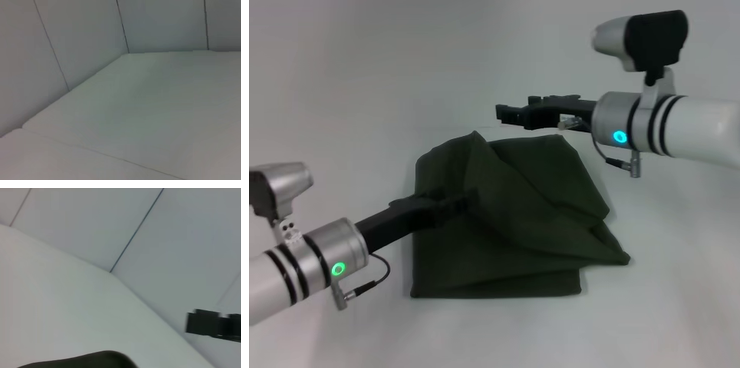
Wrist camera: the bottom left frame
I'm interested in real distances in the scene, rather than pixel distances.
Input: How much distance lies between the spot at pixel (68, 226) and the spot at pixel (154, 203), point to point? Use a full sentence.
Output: The spot at pixel (154, 203) lies at a distance from the spot at pixel (68, 226) of about 12.1 inches.
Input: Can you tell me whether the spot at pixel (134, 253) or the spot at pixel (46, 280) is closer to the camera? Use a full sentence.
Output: From the camera's viewpoint, the closer of the spot at pixel (134, 253) and the spot at pixel (46, 280) is the spot at pixel (46, 280).
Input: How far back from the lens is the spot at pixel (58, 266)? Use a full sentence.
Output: The z-distance from the camera to the spot at pixel (58, 266) is 33.9 inches.
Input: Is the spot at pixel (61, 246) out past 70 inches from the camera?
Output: nope
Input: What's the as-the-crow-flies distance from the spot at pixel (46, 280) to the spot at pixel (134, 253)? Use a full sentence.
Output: distance from the spot at pixel (46, 280) to the spot at pixel (134, 253) is roughly 20.3 inches
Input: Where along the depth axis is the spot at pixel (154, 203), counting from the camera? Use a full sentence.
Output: The spot at pixel (154, 203) is at a depth of 46.5 inches.
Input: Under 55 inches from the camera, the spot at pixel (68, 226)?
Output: yep
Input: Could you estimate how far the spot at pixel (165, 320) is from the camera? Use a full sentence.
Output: The spot at pixel (165, 320) lies at roughly 40.7 inches from the camera.
